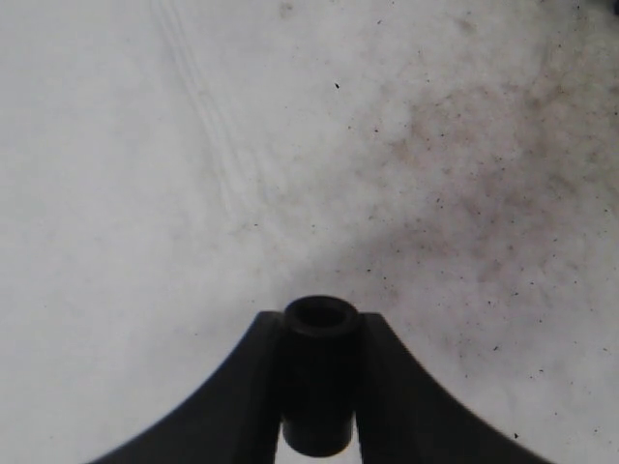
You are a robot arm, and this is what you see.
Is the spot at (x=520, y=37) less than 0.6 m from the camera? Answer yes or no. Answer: Yes.
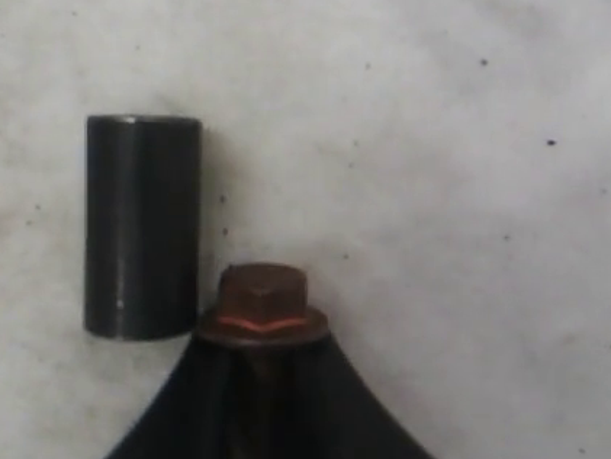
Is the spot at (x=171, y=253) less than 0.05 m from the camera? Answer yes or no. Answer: No.
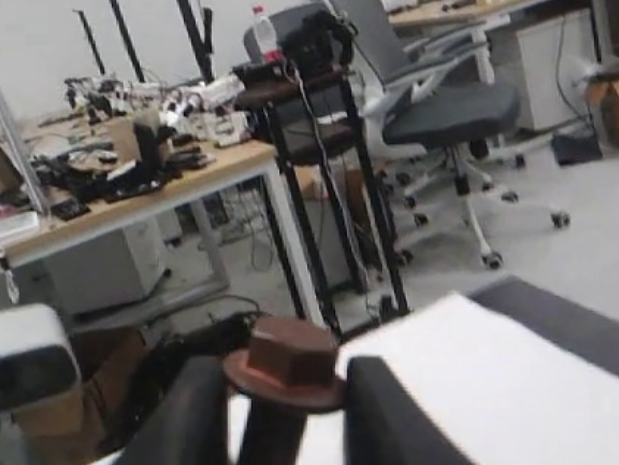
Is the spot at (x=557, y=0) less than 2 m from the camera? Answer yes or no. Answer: No.
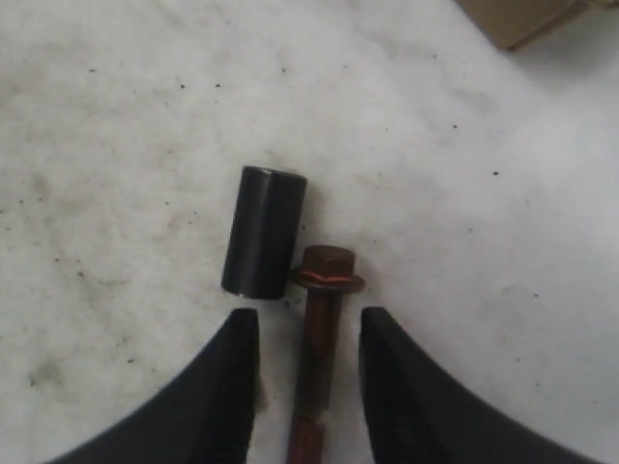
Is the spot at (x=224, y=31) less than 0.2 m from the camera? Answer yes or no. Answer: Yes.
